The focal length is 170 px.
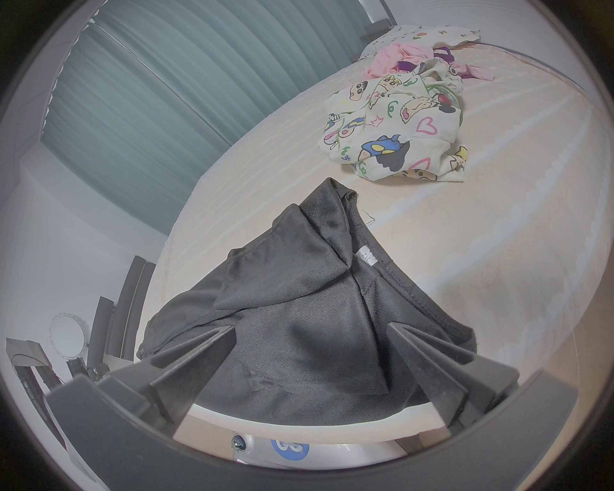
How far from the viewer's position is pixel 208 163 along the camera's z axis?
56.91 inches

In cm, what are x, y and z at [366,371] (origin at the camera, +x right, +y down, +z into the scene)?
(3.7, 7.7, 8.4)

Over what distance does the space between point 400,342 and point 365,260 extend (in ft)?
0.246

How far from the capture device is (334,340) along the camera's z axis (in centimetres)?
10.6

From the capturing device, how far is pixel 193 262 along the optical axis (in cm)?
37.0

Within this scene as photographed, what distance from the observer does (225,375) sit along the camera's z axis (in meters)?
0.138

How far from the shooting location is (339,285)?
0.420ft

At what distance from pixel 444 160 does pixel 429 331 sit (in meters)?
0.149

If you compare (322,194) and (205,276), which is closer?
(322,194)

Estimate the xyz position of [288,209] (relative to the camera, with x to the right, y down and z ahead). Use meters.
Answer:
(-0.022, -0.044, 0.199)

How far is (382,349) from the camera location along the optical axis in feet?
0.299

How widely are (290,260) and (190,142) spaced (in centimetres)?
182.6

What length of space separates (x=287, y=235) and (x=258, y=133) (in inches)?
32.41

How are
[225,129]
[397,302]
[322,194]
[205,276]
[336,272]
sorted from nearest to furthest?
[397,302] < [336,272] < [322,194] < [205,276] < [225,129]

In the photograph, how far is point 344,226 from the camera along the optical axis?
152mm

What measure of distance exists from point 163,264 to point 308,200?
2.563 feet

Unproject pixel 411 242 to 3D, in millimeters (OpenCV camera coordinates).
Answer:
(88, -3, 126)

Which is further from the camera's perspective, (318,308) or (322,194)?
(322,194)

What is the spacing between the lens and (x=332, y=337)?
0.354 feet

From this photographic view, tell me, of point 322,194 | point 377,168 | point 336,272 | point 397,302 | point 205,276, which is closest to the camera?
point 397,302

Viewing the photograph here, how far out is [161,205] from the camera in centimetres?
165.4

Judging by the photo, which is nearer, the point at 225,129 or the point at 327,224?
the point at 327,224

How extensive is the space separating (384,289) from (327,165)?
20.7 centimetres
